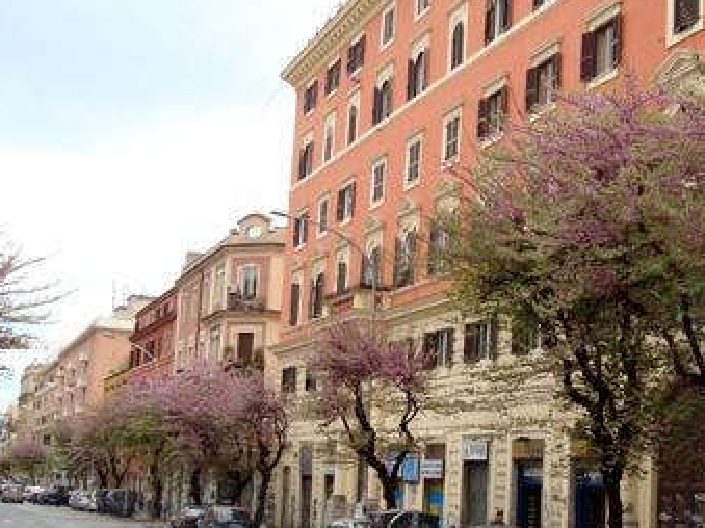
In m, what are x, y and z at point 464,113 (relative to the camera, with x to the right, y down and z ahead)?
(3.82, -5.12, 39.23)

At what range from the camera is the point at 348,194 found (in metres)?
50.4

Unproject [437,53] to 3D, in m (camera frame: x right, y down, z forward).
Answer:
(3.15, -7.75, 42.60)

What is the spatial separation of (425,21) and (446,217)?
21316 millimetres

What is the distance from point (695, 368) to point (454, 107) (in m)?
19.0

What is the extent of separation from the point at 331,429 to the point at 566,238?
27.2m

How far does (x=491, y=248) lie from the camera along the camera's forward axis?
21985 millimetres

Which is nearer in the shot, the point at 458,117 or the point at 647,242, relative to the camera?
the point at 647,242

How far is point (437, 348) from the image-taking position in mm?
38570

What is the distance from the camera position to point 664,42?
28310mm

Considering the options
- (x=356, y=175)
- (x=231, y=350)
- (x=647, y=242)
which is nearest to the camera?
(x=647, y=242)

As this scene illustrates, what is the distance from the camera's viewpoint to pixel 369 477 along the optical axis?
44066 millimetres

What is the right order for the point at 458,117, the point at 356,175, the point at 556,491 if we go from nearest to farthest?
the point at 556,491 → the point at 458,117 → the point at 356,175

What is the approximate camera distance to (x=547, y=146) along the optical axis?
2028 centimetres

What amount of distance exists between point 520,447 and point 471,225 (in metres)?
12.3

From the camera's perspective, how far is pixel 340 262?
49.7m

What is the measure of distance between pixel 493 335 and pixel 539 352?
2.71 metres

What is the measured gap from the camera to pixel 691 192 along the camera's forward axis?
1683cm

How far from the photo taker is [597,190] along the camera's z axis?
61.1 feet

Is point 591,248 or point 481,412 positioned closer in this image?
point 591,248

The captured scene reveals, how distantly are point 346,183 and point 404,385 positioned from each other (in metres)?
18.9

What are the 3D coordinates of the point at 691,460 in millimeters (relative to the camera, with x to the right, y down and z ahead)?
(7090, 4114, 23521)

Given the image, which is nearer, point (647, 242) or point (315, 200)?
point (647, 242)
